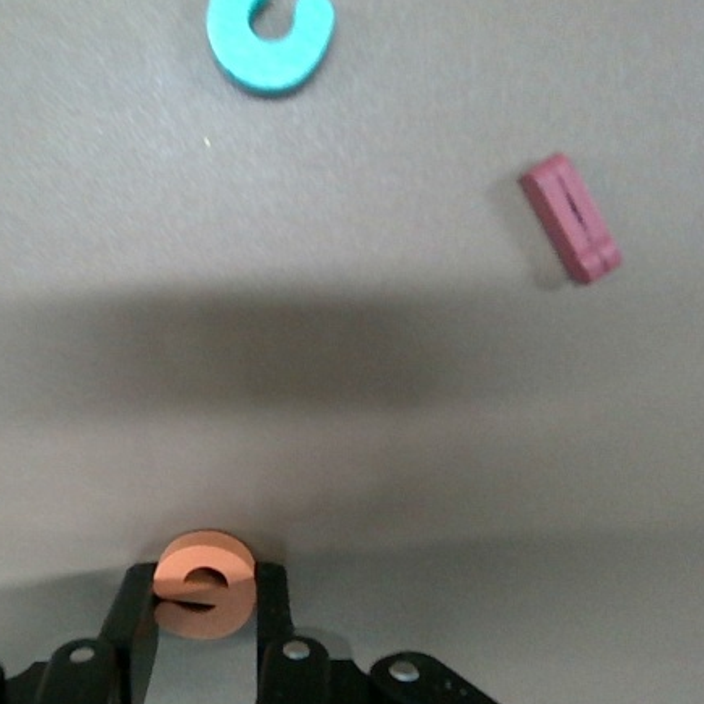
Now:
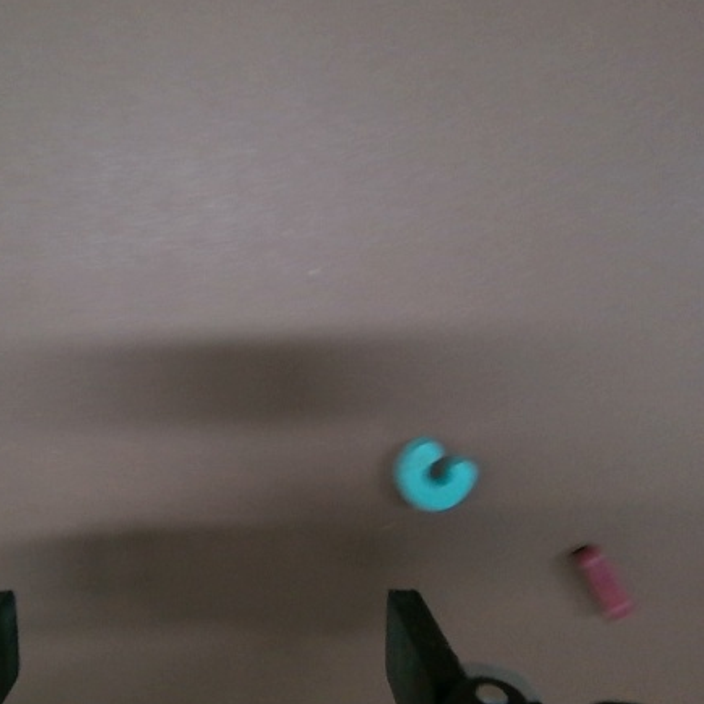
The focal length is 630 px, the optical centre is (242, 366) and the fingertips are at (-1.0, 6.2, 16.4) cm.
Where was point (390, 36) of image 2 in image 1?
out of view
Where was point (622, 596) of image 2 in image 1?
[604, 235]
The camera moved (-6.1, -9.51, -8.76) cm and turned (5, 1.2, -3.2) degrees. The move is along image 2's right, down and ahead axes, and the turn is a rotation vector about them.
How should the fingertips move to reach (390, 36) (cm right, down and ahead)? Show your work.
Match in image 1: out of view, so can't triangulate
Estimated depth ≈ 20.4 cm
Right of the camera = (x - centre x) * depth / focal length = (390 - 242) * 20.4 / 630 = 4.8 cm
Down from the camera = (y - centre y) * depth / focal length = (36 - 366) * 20.4 / 630 = -10.7 cm
Offset = (right, down, depth) - fingertips = (4.8, -10.7, 20.4) - (-1.0, 6.2, 16.4) = (5.8, -16.9, 4.0) cm
Between the fingers? no
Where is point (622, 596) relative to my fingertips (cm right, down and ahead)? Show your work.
Match in image 1: (604, 235)
Lens distortion: small
With the camera's turn undone = (604, 235) rotated by (-5, -1.2, 3.2) degrees = (587, 312)
Disparity in y = 312 - 596 = -284 px
Pixels from centre = 312 - 366 = -54 px
Depth = (focal length * move down - pixels from centre * move ahead) / disparity = (630 * (-9.51) - (-54) * (-8.76)) / (-284) = (-5991.3 - 473.04) / (-284) = -6464.34 / (-284) = 22.8 cm
Right of the camera ≈ 14.0 cm
Down from the camera ≈ 8.4 cm
Offset = (right, down, depth) - fingertips = (14.0, 8.4, 22.8) - (-1.0, 6.2, 16.4) = (15.0, 2.2, 6.4) cm
Between the fingers? no
